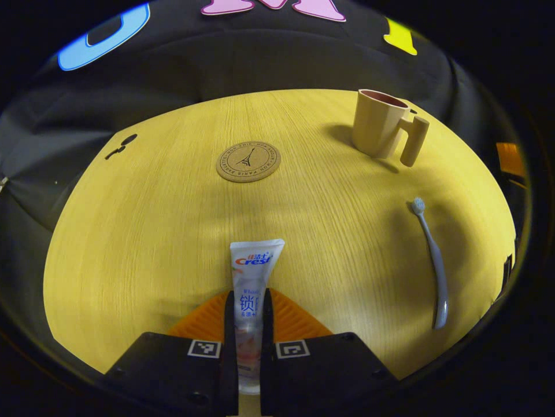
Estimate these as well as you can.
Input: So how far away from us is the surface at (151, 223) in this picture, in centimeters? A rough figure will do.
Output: 20
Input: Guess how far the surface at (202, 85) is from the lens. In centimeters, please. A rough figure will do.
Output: 37
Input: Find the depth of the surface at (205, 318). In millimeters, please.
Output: 89
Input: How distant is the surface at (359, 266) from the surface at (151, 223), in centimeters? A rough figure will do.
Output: 25
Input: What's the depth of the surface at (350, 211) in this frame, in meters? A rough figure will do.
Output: 0.20
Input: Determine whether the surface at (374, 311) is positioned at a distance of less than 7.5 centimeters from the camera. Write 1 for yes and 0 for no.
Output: 0
